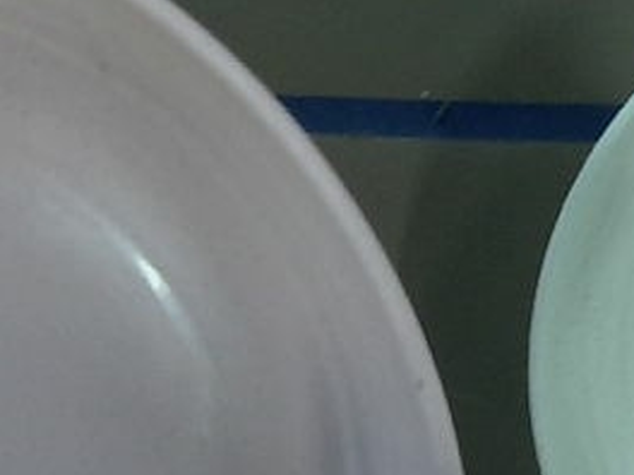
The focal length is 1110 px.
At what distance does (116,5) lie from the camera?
6.53 inches

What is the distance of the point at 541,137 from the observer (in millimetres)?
295

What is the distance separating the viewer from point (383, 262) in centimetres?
16.7

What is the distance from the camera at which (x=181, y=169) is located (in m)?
0.177

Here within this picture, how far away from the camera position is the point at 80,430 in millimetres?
189

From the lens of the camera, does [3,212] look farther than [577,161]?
No

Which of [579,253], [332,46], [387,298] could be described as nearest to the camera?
[387,298]

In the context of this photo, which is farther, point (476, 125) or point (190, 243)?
point (476, 125)

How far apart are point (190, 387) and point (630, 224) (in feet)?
0.452

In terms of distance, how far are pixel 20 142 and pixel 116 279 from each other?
0.027 meters

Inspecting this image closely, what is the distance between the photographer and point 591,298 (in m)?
0.281

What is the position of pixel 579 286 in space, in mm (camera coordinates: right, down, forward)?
(66, 12, 279)

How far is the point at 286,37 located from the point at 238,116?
13.5cm

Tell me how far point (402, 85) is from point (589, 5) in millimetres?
54

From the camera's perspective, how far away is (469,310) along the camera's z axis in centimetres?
30.1

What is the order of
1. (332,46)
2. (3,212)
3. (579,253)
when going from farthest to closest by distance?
(332,46) > (579,253) > (3,212)

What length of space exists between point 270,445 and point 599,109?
0.511 ft

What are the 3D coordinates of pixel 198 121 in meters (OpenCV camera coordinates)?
(-0.018, -0.018, 0.172)

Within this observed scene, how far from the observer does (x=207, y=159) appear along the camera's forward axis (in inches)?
6.85

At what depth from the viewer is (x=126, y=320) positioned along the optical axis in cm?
18.6

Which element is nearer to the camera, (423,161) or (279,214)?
(279,214)

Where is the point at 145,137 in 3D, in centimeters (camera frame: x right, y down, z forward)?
(-2.7, -1.6, 17.7)

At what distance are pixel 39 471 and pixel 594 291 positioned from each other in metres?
0.150
